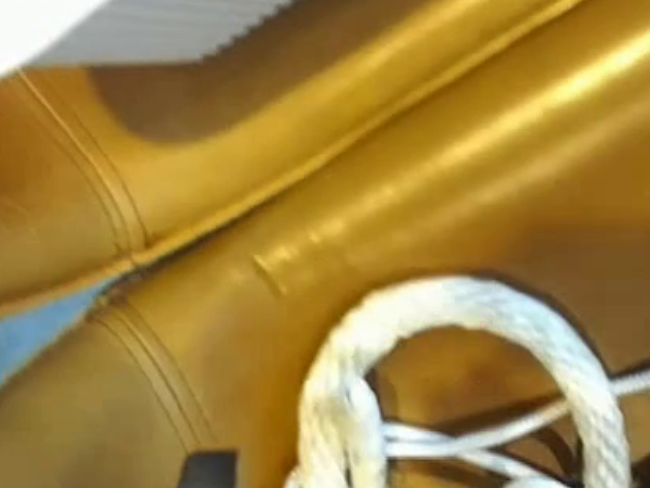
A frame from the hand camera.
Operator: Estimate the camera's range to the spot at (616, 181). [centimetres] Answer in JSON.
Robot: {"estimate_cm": 40.9}
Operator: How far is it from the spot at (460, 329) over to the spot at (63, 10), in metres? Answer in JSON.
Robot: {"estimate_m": 0.214}
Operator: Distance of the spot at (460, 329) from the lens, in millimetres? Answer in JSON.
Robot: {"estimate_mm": 425}
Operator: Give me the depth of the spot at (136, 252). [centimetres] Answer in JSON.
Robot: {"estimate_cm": 40.9}
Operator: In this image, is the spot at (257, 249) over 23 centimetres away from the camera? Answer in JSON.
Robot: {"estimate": true}
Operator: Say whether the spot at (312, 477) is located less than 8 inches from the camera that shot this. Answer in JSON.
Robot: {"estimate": false}
